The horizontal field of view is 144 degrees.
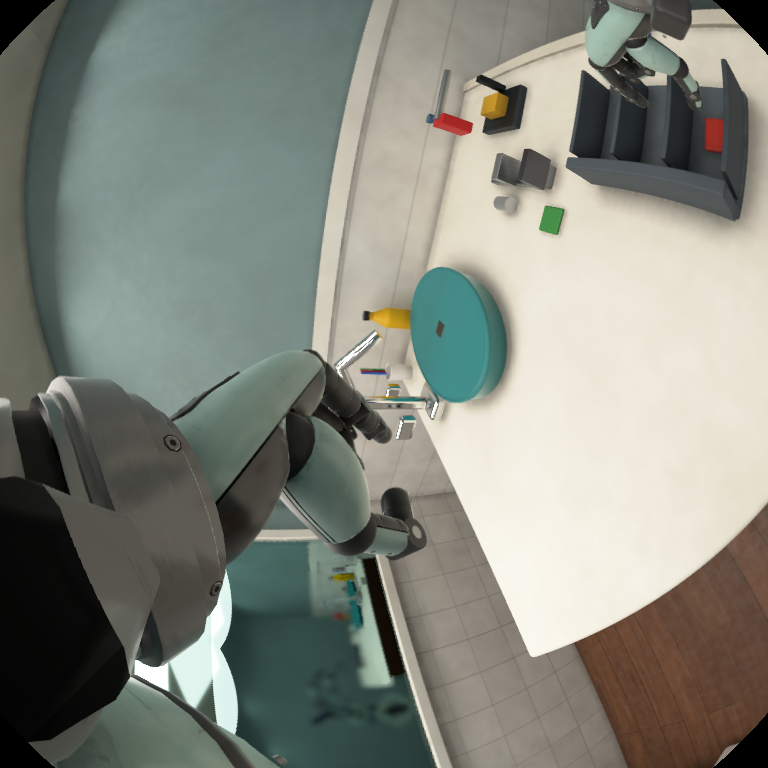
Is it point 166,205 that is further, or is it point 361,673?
point 361,673

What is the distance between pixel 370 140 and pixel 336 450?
102.3 centimetres

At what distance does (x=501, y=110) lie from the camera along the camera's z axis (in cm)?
48.8

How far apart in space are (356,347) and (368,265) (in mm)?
382

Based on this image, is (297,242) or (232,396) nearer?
(232,396)

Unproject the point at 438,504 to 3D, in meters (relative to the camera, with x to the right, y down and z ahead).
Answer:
(0.349, 0.771, 1.827)

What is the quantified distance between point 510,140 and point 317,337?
896mm

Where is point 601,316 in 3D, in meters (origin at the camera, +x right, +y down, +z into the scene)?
(0.341, -0.106, 0.386)

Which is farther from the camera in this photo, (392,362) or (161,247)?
(392,362)

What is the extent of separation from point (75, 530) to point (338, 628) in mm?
1541

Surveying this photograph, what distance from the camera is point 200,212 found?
0.746m

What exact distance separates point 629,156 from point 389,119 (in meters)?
0.775

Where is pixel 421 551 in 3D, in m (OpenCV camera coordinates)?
(0.210, 0.938, 1.522)

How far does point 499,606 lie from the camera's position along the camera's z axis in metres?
1.254

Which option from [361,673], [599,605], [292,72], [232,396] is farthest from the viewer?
[361,673]

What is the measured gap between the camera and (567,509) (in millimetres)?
433

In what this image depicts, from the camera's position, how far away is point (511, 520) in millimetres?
576

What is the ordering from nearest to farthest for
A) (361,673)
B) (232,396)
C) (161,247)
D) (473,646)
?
(232,396)
(161,247)
(361,673)
(473,646)

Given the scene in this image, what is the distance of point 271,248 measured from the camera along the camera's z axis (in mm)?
883

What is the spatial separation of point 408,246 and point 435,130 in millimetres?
436

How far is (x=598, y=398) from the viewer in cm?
39.5

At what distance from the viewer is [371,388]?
129.5 centimetres

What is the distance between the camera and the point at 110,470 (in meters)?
0.030
